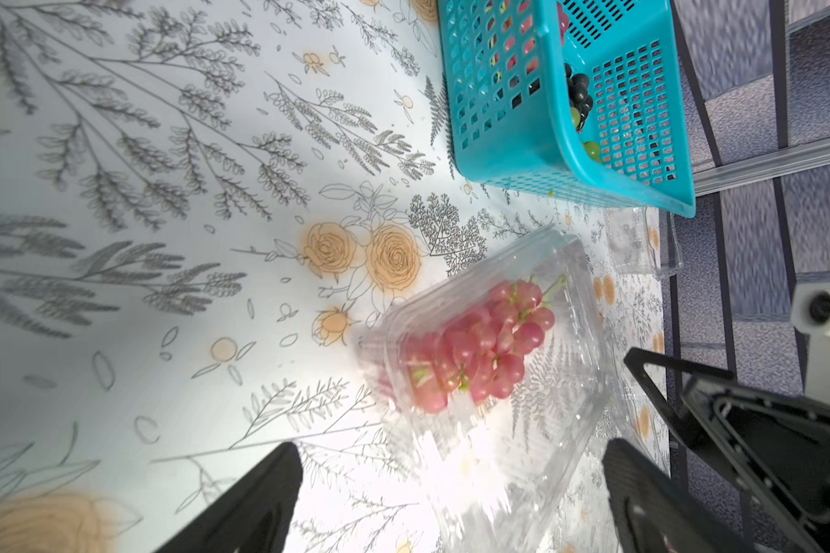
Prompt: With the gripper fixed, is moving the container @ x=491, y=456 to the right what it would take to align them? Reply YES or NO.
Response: NO

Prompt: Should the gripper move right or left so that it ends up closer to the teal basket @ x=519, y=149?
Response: right

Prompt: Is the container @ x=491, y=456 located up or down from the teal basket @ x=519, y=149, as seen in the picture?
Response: down

